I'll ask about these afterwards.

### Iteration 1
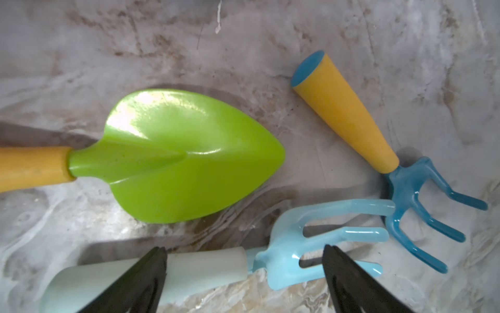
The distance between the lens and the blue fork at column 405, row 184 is 14.9 cm.
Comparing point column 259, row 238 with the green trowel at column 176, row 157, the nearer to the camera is the green trowel at column 176, row 157.
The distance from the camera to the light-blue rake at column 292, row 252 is 12.7 cm.

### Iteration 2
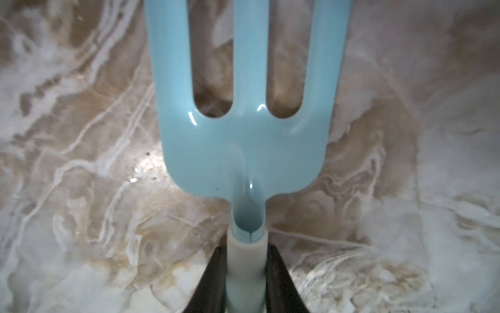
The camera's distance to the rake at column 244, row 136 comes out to 7.4 cm.

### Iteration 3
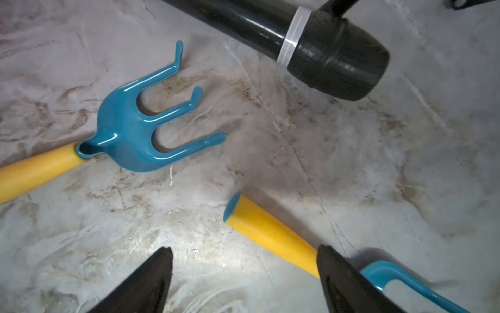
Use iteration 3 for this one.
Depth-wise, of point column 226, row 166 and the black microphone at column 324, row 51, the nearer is the black microphone at column 324, row 51.
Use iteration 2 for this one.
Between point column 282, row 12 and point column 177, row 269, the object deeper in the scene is point column 177, row 269.
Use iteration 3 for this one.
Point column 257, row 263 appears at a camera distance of 16.1 cm.
